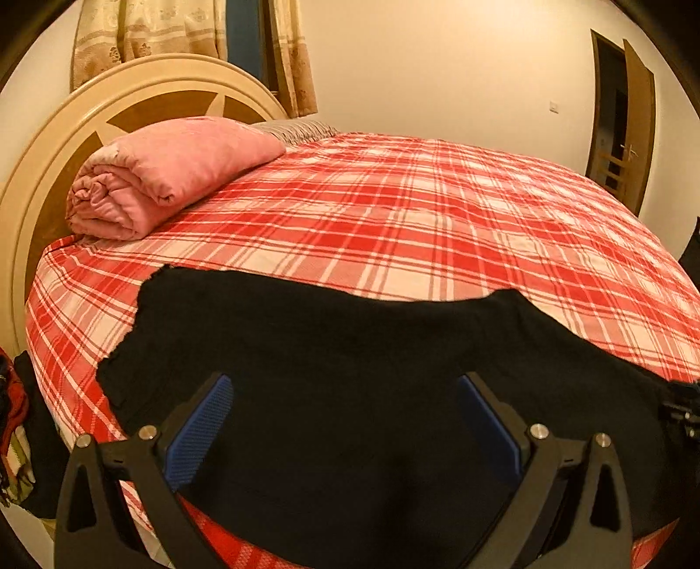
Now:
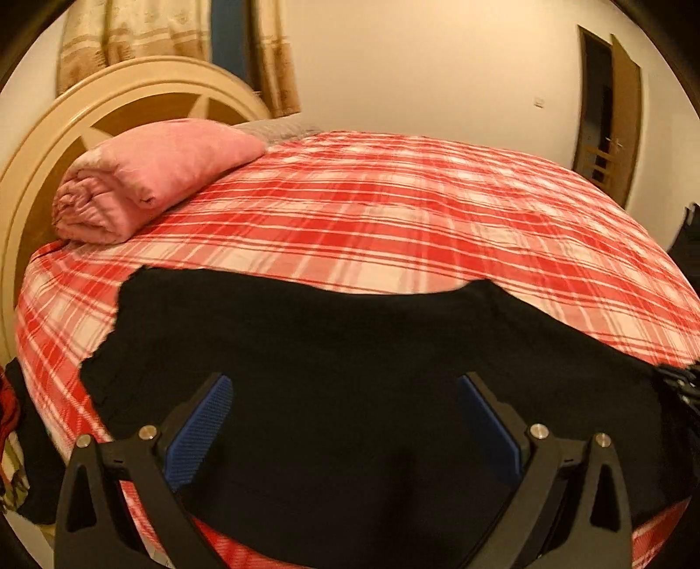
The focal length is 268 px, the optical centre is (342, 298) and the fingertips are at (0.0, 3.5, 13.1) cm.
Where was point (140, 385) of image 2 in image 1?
[162, 389]
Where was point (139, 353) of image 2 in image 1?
[160, 356]
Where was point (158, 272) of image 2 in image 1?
[180, 272]
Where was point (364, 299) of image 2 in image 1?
[389, 305]
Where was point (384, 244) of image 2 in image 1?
[409, 250]
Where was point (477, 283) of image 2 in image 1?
[501, 292]
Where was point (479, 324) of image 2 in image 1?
[490, 328]
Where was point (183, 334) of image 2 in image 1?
[208, 337]
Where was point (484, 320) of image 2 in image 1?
[496, 324]
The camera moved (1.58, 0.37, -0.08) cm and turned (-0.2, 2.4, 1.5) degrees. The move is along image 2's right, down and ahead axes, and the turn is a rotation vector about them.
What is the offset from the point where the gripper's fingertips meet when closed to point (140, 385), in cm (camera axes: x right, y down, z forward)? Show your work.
Same point in image 1: (162, 389)
Lens distortion: too large to triangulate
Depth by eye ≈ 14.9 cm
Right of the camera ≈ -14.9 cm
Down from the camera ≈ 6.4 cm
Offset = (right, down, depth) - fingertips = (-14.9, 6.4, 14.9) - (0.0, 3.5, 13.1) = (-14.9, 2.9, 1.8) cm
Between the fingers? no
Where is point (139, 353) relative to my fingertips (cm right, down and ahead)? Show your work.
Same point in image 1: (160, 356)
Lens distortion: too large to triangulate
Depth by eye ≈ 16.3 cm
Right of the camera ≈ -15.9 cm
Down from the camera ≈ 4.3 cm
Offset = (right, down, depth) - fingertips = (-15.9, 4.3, 16.3) - (0.0, 3.5, 13.1) = (-15.9, 0.8, 3.2) cm
Between the fingers? no
